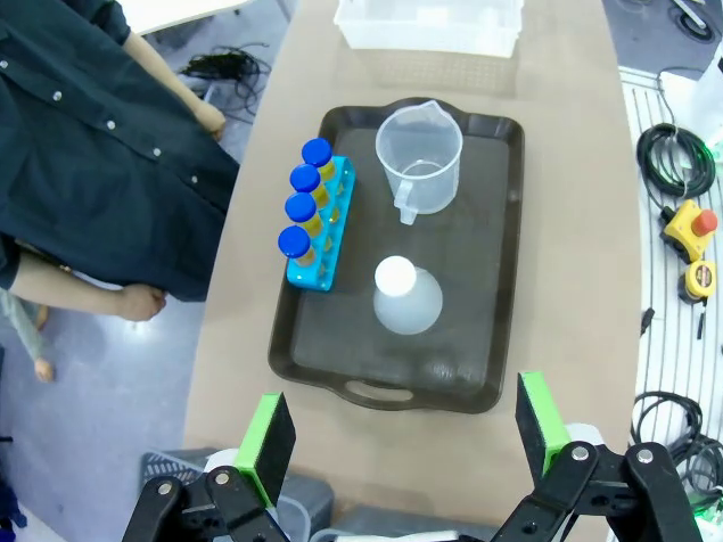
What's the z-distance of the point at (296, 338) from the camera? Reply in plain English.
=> From where the picture was taken, the point at (296, 338) is about 53.0 cm away.
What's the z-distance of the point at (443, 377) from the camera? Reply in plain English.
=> From where the picture was taken, the point at (443, 377) is about 48.2 cm away.
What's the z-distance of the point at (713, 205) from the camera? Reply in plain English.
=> From where the picture was taken, the point at (713, 205) is about 57.1 cm away.
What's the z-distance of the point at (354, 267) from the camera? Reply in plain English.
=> From where the picture was taken, the point at (354, 267) is about 53.8 cm away.
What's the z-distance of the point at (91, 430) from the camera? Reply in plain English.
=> From where the picture was taken, the point at (91, 430) is about 158.7 cm away.
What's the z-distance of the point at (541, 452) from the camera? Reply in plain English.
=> From where the picture was taken, the point at (541, 452) is about 10.5 cm away.
